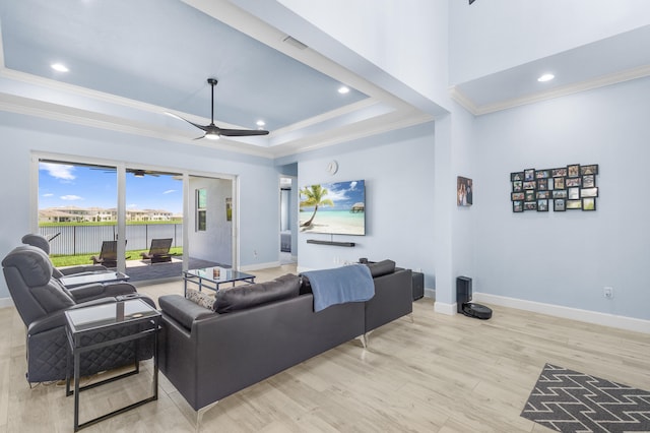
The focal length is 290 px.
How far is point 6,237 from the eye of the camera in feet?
14.0

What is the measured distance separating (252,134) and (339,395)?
371 cm

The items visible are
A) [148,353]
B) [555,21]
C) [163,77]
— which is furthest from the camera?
[163,77]

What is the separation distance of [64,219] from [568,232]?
25.6 feet

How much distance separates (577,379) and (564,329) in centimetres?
130

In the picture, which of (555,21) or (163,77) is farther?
(163,77)

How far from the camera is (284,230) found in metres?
12.7

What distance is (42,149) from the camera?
4520mm

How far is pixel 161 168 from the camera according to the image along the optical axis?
577 centimetres

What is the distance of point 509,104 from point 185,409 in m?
5.22

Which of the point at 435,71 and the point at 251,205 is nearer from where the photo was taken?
the point at 435,71

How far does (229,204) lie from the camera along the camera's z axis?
7152mm

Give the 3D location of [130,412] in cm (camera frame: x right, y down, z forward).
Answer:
(-131, 132, 196)

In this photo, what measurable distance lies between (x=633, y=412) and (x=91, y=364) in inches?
154

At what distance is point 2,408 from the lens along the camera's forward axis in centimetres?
198

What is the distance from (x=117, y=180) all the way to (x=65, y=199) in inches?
32.7

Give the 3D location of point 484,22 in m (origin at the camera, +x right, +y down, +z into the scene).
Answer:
(1.97, -2.38, 3.57)

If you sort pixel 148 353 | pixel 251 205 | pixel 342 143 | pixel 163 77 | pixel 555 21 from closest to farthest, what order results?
pixel 148 353, pixel 555 21, pixel 163 77, pixel 342 143, pixel 251 205

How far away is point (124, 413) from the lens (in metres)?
1.95

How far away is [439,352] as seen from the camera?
2877mm

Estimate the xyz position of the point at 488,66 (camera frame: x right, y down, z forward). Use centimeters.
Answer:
(197, -181, 351)

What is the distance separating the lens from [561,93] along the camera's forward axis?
3840 mm

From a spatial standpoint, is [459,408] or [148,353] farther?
[148,353]
